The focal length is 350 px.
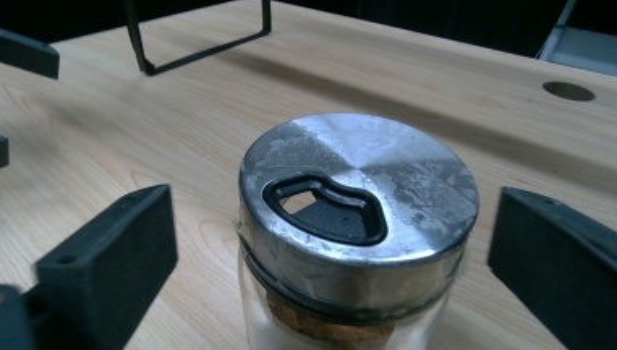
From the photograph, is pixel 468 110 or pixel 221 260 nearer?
pixel 221 260

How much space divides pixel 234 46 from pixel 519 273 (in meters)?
0.441

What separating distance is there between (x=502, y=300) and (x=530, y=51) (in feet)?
6.558

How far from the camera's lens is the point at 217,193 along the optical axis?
0.758 feet

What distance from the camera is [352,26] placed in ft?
1.765

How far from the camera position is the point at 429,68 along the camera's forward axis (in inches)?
16.44

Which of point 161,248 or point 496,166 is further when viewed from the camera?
point 496,166

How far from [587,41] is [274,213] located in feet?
6.136

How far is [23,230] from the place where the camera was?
0.659ft

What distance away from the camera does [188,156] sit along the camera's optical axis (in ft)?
0.863

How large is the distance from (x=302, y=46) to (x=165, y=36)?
7.47 inches

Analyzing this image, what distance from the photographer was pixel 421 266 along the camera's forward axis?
64 mm

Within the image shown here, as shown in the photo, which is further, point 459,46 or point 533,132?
point 459,46

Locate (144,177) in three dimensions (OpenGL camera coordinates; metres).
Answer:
(-0.114, -0.002, -0.242)

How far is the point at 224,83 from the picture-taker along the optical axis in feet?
1.204

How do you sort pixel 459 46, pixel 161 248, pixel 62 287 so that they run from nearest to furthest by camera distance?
1. pixel 62 287
2. pixel 161 248
3. pixel 459 46

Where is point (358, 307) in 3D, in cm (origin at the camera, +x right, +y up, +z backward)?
(1.0, -2.6, -6.9)

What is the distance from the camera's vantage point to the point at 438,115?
1.069 ft

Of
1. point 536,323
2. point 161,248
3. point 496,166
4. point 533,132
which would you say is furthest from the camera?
point 533,132

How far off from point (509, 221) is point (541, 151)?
0.246m

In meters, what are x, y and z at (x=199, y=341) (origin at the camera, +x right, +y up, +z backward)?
(-0.049, -0.075, -0.156)

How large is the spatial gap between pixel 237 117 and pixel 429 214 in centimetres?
26.2

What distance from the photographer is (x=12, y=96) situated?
32.9 cm
